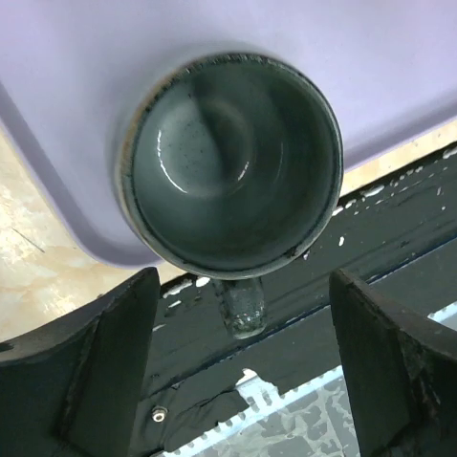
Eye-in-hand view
the mug measured width:
78 mm
depth reading for the mug:
201 mm
